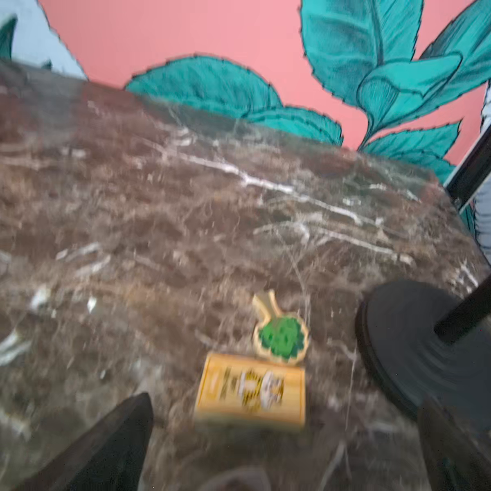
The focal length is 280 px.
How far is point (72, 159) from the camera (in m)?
0.270
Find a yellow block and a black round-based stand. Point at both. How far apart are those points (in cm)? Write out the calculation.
Yellow block: pixel (251, 391), depth ≈ 15.6 cm
Black round-based stand: pixel (433, 361), depth ≈ 19.8 cm
Gap in the image plane ≈ 12.6 cm
Depth gap = 19.8 - 15.6 = 4.2 cm
Total distance = sqrt(gap in the image plane^2 + depth gap^2) = sqrt(12.6^2 + 4.2^2) = 13.3 cm
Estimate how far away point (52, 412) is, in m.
0.141
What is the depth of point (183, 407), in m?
0.156
